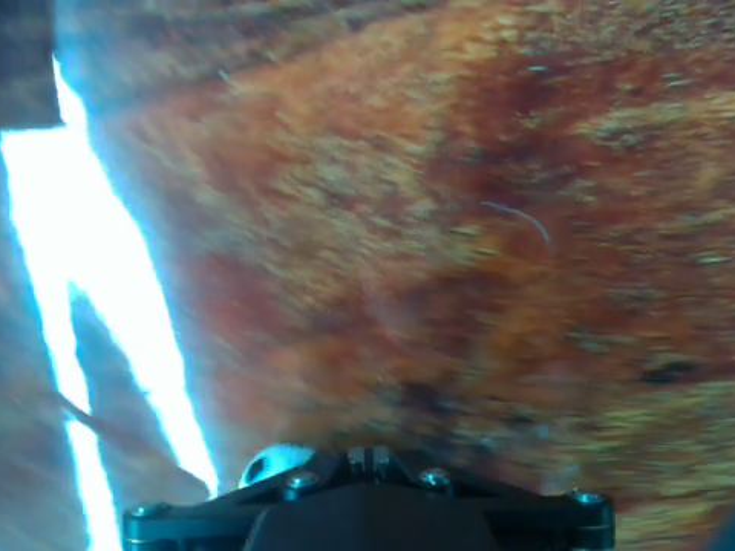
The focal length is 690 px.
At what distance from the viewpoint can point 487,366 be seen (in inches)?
9.96

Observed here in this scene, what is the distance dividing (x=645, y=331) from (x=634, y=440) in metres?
0.040

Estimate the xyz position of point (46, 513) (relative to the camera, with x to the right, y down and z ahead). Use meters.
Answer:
(-0.133, 0.099, 0.292)

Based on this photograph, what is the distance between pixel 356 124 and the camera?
0.808 feet

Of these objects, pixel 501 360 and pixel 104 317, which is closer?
pixel 501 360

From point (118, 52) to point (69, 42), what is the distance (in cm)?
1.9

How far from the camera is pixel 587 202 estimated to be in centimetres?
23.9

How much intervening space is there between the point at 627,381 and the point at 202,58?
0.191 meters

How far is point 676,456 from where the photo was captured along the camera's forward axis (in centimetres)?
24.8

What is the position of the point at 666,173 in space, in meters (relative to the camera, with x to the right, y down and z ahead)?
(0.102, -0.035, 0.233)

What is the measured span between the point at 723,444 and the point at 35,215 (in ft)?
0.881

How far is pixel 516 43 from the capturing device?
0.234m

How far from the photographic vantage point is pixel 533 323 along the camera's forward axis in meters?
0.248

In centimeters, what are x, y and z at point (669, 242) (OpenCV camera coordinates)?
(10.4, -1.1, 23.6)

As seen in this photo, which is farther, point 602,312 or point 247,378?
point 247,378

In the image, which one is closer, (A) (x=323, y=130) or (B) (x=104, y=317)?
(A) (x=323, y=130)

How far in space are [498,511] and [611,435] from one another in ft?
0.494

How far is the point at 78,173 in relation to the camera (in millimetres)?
265

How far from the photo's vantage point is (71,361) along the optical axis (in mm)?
279

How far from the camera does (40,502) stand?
29.2 centimetres

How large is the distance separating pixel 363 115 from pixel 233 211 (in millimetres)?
60
